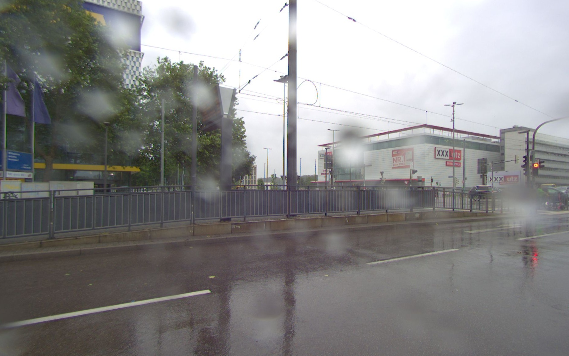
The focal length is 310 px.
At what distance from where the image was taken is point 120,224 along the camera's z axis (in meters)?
7.04

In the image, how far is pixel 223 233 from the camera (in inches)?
310

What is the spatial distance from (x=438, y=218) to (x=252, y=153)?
50.3 metres

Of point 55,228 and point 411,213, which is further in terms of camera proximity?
point 411,213

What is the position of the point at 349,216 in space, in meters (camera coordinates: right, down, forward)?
(2.14, 1.24, 10.28)

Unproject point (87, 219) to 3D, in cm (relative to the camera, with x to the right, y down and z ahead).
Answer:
(-423, 85, 663)

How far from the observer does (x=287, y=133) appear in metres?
9.81

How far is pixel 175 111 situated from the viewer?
120 ft

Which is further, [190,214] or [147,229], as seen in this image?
[190,214]

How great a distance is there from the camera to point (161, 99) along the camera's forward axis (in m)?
7.43

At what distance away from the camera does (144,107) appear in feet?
124

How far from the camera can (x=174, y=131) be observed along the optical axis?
118ft

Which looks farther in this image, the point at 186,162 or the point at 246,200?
the point at 186,162

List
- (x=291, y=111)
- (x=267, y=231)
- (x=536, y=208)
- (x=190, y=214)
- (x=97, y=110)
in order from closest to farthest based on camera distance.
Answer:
(x=190, y=214) < (x=267, y=231) < (x=291, y=111) < (x=536, y=208) < (x=97, y=110)

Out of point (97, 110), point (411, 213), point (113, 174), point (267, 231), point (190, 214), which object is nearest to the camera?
point (190, 214)

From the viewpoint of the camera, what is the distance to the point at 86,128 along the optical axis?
3045cm

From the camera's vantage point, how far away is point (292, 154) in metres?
9.75

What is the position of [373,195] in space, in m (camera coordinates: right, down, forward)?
(3.18, 0.62, 11.17)

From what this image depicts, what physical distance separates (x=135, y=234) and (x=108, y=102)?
1050 inches

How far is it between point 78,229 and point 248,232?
3835mm

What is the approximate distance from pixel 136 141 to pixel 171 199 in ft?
102

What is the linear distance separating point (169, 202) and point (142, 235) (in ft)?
3.09

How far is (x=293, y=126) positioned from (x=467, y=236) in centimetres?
1039
